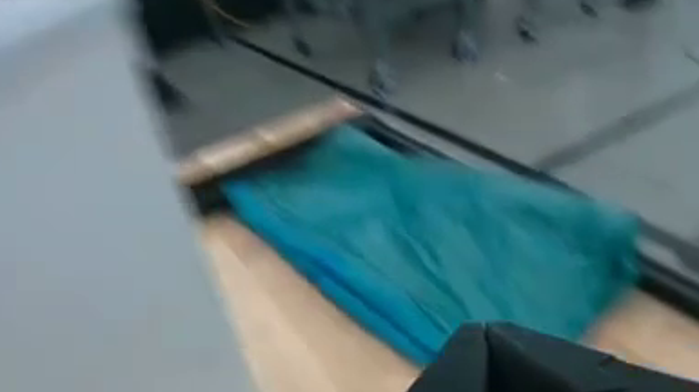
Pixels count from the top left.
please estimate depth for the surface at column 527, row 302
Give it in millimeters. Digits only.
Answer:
412
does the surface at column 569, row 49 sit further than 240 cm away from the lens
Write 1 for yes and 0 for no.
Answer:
1
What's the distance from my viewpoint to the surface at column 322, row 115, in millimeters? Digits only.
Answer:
856
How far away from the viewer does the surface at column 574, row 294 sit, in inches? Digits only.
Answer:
16
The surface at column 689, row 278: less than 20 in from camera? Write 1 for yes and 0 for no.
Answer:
1
